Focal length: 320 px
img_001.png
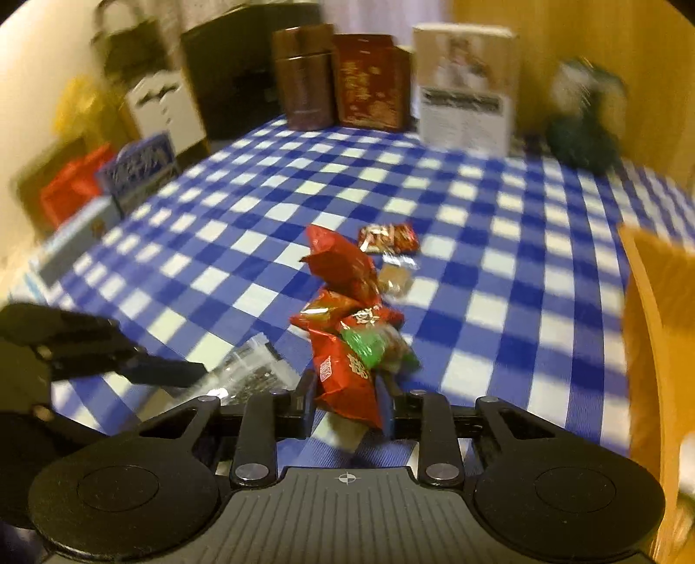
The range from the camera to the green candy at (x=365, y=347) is 15 centimeters.
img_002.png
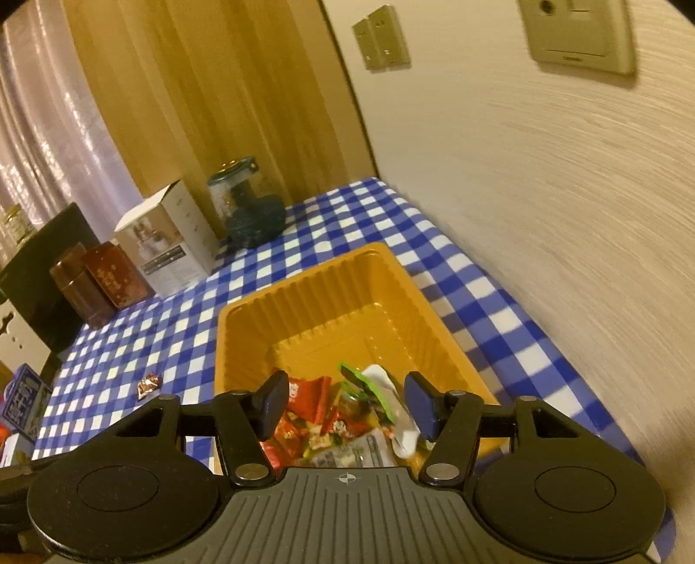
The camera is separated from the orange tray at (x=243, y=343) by 36 centimeters.
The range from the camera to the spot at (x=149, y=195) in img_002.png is 60 centimeters.
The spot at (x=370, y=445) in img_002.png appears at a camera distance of 24 centimeters.
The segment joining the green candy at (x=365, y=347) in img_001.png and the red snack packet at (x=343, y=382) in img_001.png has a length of 3 centimeters.
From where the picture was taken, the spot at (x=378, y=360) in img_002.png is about 34 centimeters away.
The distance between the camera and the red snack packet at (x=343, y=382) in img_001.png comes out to 13 centimeters.
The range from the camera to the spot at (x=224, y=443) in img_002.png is 7 centimeters.
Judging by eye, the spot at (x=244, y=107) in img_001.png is 73 centimeters from the camera.
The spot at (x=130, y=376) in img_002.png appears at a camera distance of 45 centimeters.
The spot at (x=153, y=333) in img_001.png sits 23 centimeters from the camera.
